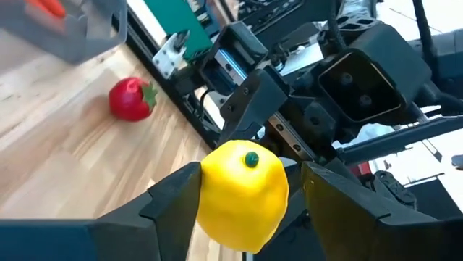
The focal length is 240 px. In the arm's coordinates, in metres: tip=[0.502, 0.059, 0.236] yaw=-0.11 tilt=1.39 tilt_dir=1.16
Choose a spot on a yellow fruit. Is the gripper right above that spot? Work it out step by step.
Yellow fruit: at (244, 188)
Spot straight below the gripper: (254, 173)
Offset right in the picture ≈ -0.006 m
Offset up in the picture ≈ -0.011 m
Picture right, in the arm's axes = (cos(yaw), sin(yaw)) = (cos(-0.11), sin(-0.11)) = (0.994, -0.110)
Picture up, in the arm's axes = (-sin(yaw), cos(yaw)) = (0.110, 0.994)
Move = offset right · picture right + offset up · picture up = -0.006 · (0.994, -0.110) + (-0.011) · (0.110, 0.994) = (-0.007, -0.010) m
Target = tip + move = (0.502, 0.059) + (-0.007, -0.010) = (0.495, 0.049) m
Distance to move = √((-0.007)² + (-0.010)²) = 0.012 m
Lined up (within 0.02 m)? 0.012 < 0.02, so yes
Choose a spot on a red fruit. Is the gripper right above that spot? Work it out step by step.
Red fruit: at (132, 93)
Spot straight below the gripper: (254, 173)
Offset right in the picture ≈ -0.005 m
Offset up in the picture ≈ 0.228 m
Picture right, in the arm's axes = (cos(yaw), sin(yaw)) = (cos(-0.11), sin(-0.11)) = (0.994, -0.110)
Picture up, in the arm's axes = (-sin(yaw), cos(yaw)) = (0.110, 0.994)
Move = offset right · picture right + offset up · picture up = -0.005 · (0.994, -0.110) + 0.228 · (0.110, 0.994) = (0.020, 0.227) m
Target = tip + move = (0.502, 0.059) + (0.020, 0.227) = (0.522, 0.286) m
Distance to move = √(0.020² + 0.227²) = 0.228 m
Lined up (within 0.02 m)? 0.228 ≥ 0.02, so no
